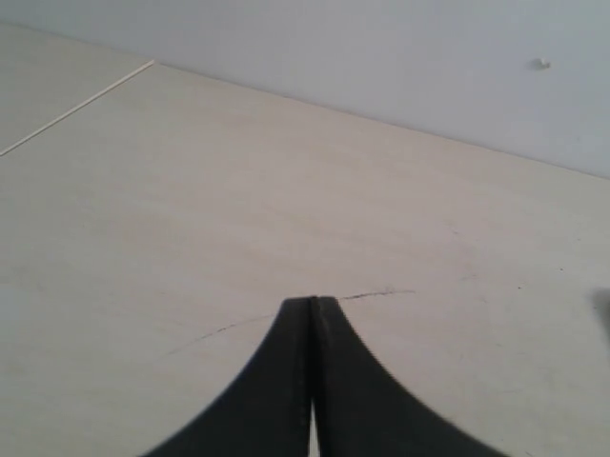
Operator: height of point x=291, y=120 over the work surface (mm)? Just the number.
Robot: 0
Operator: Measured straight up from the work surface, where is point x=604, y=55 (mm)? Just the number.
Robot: 147
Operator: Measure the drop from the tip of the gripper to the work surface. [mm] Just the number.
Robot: 169
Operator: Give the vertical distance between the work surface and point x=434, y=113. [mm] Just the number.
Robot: 27
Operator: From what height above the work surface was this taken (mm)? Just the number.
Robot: 262
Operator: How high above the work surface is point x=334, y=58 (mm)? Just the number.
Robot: 68
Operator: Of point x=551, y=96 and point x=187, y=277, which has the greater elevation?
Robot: point x=551, y=96
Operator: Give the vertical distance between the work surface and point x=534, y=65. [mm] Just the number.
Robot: 118
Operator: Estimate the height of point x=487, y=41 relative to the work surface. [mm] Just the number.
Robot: 133
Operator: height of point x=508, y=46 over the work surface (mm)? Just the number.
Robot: 133
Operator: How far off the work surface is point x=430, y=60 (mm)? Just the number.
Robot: 95
